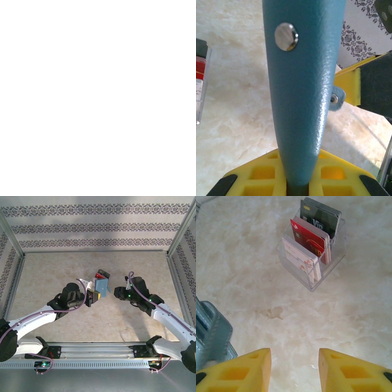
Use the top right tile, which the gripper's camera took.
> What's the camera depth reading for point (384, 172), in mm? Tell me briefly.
Depth: 410 millimeters.
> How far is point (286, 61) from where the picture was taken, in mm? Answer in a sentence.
It's 44 millimeters away.
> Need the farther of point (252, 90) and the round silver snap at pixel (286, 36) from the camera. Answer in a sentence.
Point (252, 90) sits farther back.
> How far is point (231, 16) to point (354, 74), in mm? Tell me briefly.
452 millimeters
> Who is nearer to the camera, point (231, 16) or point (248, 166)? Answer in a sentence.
Point (248, 166) is closer.
